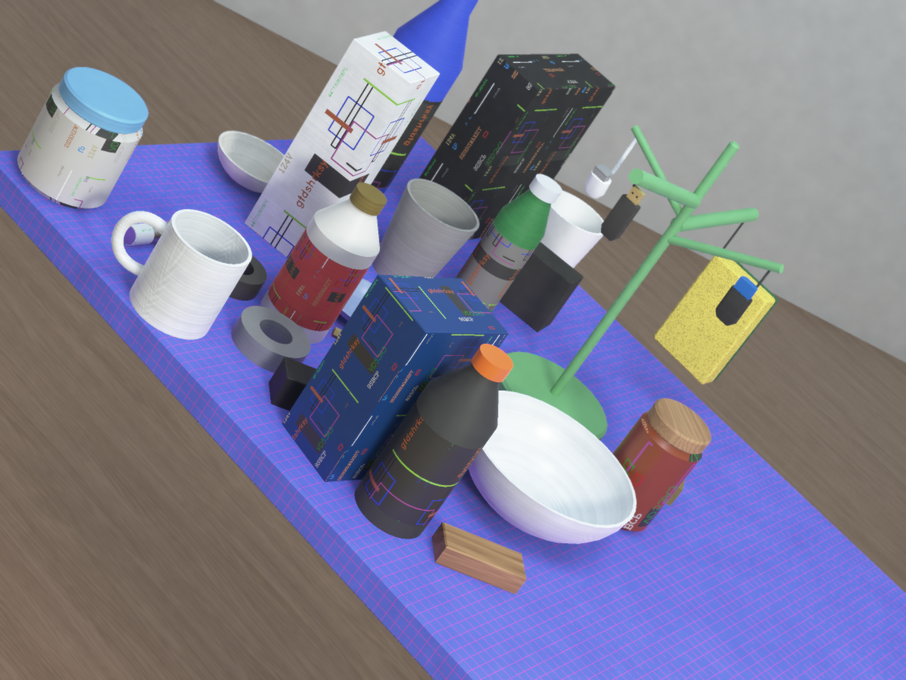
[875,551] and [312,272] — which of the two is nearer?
[312,272]

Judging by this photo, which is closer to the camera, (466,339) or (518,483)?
(466,339)

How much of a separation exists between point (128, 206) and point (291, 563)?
1358 mm

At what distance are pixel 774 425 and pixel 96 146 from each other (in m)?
3.019

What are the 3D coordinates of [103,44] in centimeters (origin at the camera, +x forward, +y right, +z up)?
(406.5, -76.2, 64.3)

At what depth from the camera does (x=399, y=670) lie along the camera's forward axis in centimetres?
288.9

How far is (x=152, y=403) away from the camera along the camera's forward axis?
10.159 feet

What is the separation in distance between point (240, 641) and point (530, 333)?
3.320 ft

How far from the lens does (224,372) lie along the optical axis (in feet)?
5.093

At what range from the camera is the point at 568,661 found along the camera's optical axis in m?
1.489

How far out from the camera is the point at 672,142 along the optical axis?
4.835m

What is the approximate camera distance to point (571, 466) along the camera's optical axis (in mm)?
1690

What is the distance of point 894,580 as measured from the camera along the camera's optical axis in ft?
13.386

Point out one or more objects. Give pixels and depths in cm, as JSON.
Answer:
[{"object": "cube", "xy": [289, 382], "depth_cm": 154.1}, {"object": "bottle", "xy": [328, 262], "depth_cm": 161.6}]

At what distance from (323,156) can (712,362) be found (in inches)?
17.75

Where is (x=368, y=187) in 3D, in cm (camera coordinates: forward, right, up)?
(162.4, -7.4, 13.3)

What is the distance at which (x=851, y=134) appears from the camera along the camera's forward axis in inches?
190.53

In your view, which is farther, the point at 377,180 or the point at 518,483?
the point at 377,180
